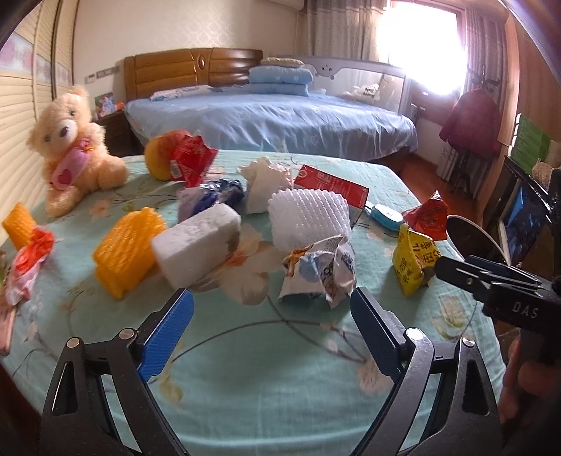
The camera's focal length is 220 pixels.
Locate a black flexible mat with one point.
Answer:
can't see any black flexible mat
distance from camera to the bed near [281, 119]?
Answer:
22.5 inches
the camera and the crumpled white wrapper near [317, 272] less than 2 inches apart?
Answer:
no
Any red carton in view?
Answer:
yes
